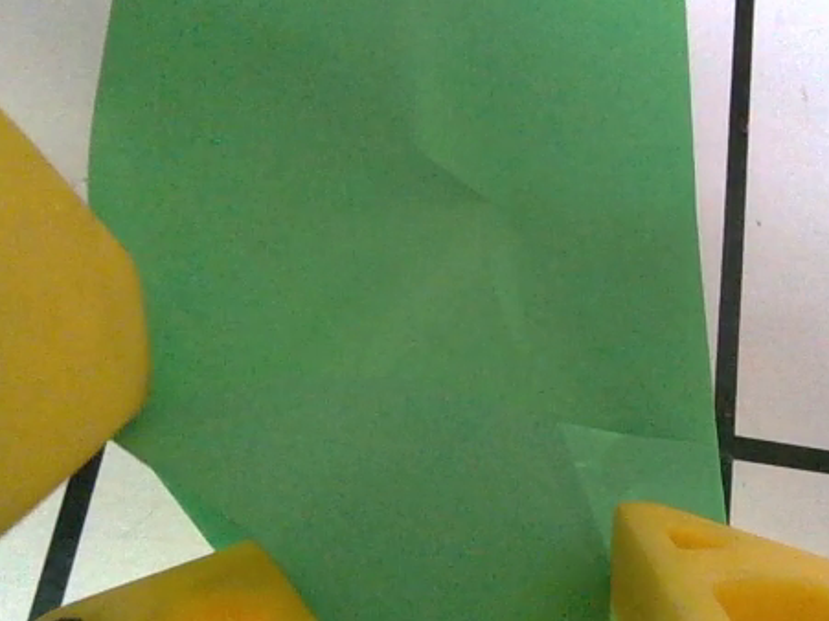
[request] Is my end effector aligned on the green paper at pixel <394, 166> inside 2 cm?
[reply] no
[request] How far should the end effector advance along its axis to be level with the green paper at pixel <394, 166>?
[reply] It's 48 mm.
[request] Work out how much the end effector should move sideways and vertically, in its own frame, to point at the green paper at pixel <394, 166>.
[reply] You'd move 16 mm left and 35 mm up.
